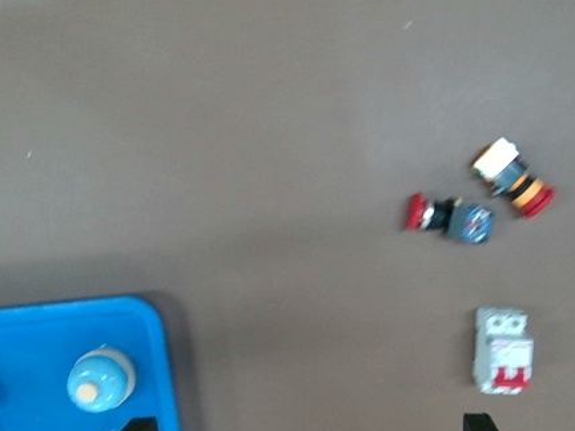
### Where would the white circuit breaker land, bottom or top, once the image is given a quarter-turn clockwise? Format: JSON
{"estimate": "bottom"}

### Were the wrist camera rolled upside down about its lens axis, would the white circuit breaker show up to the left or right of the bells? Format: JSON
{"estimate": "left"}

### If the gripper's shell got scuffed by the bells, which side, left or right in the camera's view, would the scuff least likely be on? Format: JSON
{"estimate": "right"}

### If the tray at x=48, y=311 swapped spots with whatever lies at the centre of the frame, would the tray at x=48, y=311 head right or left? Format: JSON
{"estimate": "right"}

